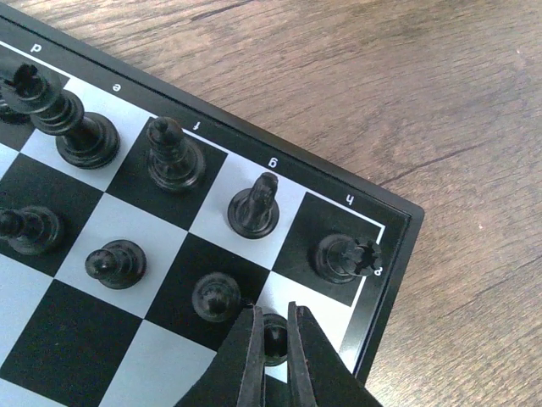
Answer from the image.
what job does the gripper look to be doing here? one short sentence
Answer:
It looks to be picking up or placing a chess piece on the board.
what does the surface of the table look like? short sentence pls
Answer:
It has a brown wood grain with darker streaks.
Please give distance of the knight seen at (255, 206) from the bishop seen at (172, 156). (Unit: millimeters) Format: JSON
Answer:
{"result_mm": 29}
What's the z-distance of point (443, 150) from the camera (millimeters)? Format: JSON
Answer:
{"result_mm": 153}
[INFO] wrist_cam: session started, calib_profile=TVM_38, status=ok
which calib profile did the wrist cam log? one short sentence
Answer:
The logged calib profile is TVM_38.
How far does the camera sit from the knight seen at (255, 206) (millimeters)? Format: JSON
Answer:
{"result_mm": 99}
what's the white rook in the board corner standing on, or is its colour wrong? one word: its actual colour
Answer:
Black
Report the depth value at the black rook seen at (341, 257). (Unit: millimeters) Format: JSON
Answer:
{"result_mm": 100}
